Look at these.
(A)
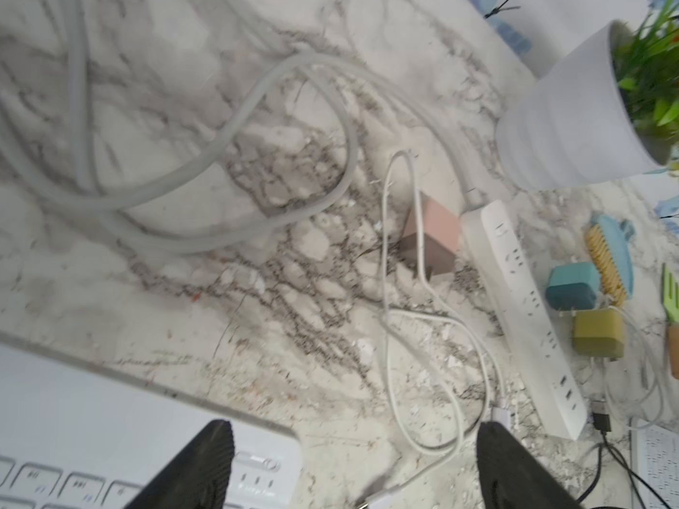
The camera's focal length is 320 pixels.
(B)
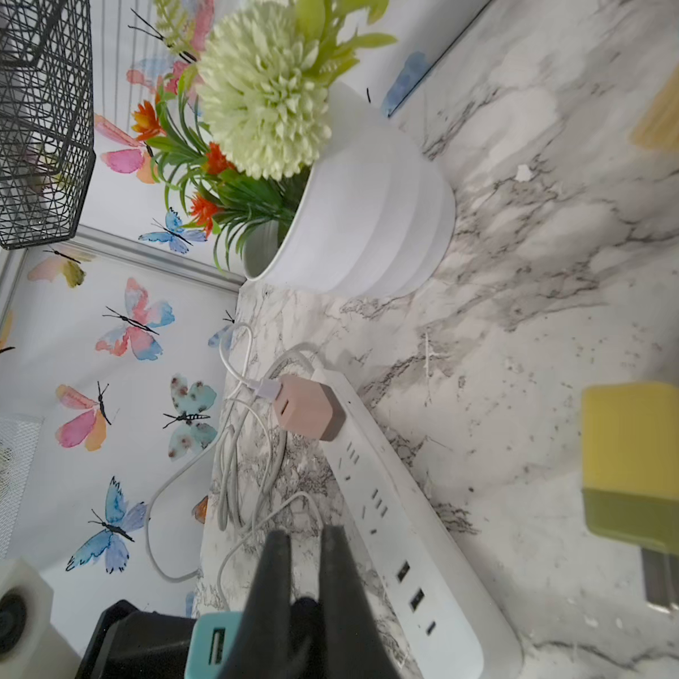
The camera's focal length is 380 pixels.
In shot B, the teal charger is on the left.
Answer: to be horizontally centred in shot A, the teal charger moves left.
